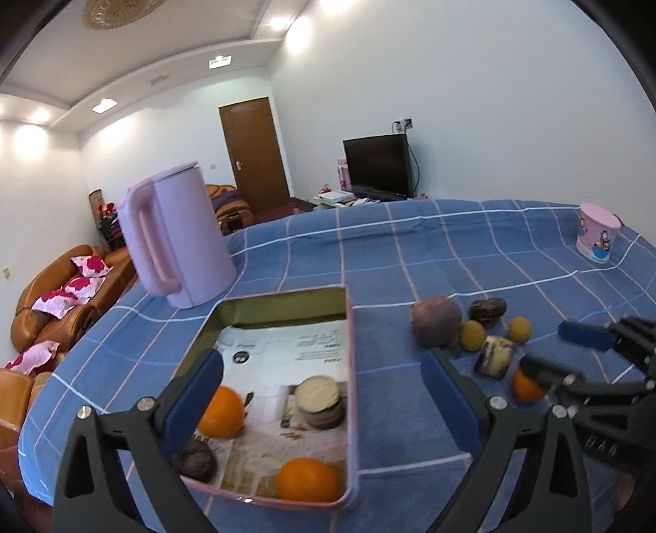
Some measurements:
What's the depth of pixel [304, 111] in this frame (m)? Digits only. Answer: 2.698
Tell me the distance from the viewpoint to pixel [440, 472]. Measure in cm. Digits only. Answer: 11.4
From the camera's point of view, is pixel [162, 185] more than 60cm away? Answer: no
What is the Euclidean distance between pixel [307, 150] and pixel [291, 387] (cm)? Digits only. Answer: 342.6
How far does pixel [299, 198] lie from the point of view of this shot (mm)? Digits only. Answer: 4069
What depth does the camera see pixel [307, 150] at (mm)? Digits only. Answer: 3078
